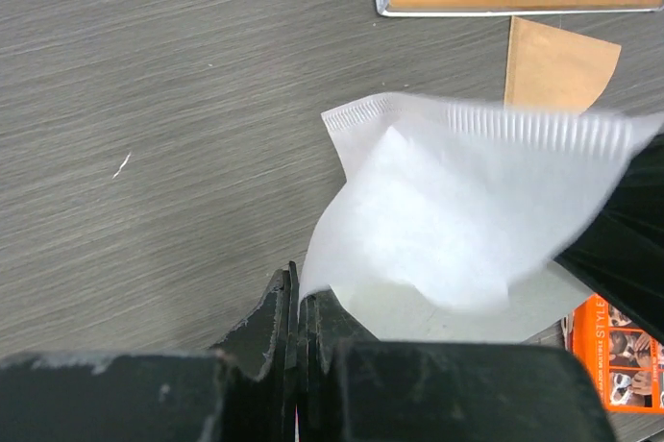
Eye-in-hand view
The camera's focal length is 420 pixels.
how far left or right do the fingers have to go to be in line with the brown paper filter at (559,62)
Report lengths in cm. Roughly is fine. right 25
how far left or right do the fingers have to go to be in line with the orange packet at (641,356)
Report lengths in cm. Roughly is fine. right 29
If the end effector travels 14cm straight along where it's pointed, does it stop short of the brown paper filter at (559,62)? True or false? True.
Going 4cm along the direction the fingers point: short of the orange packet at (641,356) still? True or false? True.
